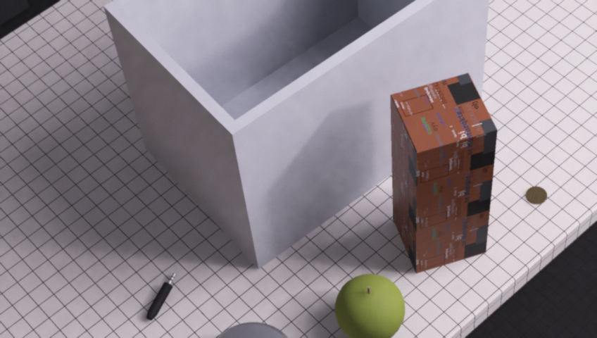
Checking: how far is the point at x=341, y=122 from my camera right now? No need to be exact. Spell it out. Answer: one hundred thirteen centimetres
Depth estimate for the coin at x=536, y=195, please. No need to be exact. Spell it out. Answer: one hundred twenty-three centimetres
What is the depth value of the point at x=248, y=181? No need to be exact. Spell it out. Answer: one hundred nine centimetres
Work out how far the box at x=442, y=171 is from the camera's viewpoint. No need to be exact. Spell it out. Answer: one hundred six centimetres
